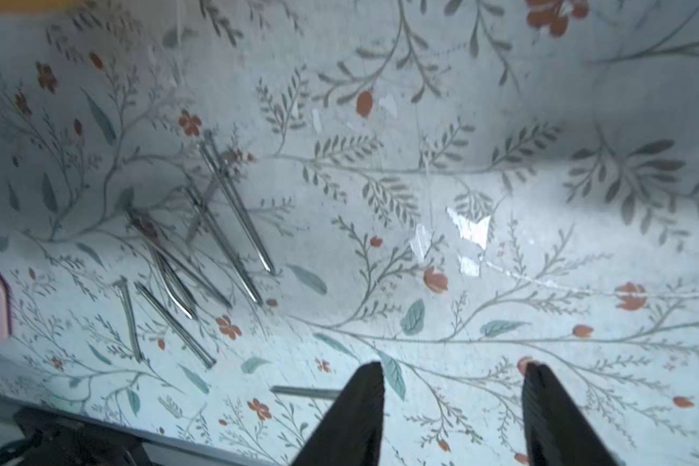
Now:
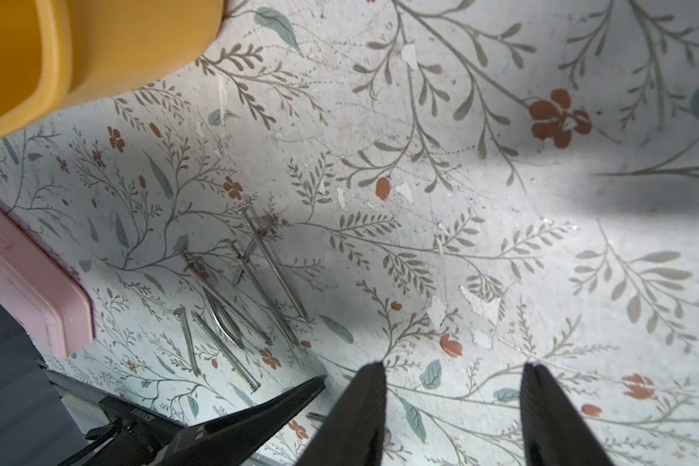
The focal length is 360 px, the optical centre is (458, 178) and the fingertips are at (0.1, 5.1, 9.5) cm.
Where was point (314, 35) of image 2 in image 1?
out of view
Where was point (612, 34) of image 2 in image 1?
out of view
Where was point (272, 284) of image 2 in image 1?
[234, 234]
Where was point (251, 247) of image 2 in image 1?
[210, 193]
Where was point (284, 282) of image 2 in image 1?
[248, 231]
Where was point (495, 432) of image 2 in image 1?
[481, 373]
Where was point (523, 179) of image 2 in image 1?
[517, 76]
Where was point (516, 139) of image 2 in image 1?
[510, 31]
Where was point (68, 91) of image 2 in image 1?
out of view
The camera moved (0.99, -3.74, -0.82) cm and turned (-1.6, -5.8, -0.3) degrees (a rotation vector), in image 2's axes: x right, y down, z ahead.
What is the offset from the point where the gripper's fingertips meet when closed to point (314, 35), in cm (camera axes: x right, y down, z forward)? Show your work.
In image 1: out of view, so can't triangulate
Depth by eye ≈ 14.6 cm
Right of the camera ≈ -5.8 cm
Down from the camera ≈ -5.4 cm
Offset = (right, down, depth) − fingertips = (-5.8, -5.4, 14.6) − (0.1, 5.1, 9.5) = (-5.9, -10.5, 5.1) cm
If I closed now, would that point be between the fingertips? no
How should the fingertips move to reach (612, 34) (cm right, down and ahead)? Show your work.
In image 1: out of view, so can't triangulate
Depth by eye ≈ 10.5 cm
Right of the camera ≈ 4.5 cm
Down from the camera ≈ -3.9 cm
Offset = (right, down, depth) − fingertips = (4.5, -3.9, 10.5) − (0.1, 5.1, 9.5) = (4.4, -9.0, 1.0) cm
If I closed now, would that point be between the fingertips? no
